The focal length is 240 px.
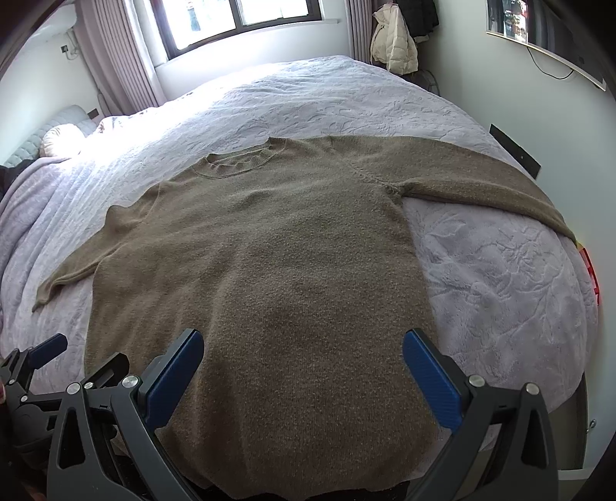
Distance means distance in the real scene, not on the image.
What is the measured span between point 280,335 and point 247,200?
187 millimetres

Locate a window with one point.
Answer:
(239,19)

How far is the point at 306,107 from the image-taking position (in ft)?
1.471

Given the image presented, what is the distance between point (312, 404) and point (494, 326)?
159 millimetres

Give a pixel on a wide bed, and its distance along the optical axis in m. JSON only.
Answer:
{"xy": [500, 278], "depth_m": 0.159}

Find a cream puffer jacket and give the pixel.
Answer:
(394, 42)

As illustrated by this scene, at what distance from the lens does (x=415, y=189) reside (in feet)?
0.762

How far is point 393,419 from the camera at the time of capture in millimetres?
131

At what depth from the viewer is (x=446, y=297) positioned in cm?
17.0

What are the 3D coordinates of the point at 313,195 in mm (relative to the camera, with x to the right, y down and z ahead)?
(14, -80, 269)

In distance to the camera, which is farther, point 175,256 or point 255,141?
point 255,141

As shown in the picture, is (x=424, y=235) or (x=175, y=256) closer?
(x=424, y=235)

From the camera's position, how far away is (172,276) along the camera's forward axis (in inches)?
9.34

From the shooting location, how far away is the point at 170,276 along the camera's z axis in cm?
23.7

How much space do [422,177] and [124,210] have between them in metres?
0.495

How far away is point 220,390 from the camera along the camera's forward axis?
0.508ft

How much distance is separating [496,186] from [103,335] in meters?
0.505

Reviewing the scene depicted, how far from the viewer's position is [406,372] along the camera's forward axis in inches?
5.71

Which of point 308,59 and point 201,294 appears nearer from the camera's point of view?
point 201,294

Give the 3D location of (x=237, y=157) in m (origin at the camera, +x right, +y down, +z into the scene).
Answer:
(-0.112, -0.187, 0.376)

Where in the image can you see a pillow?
(62,140)
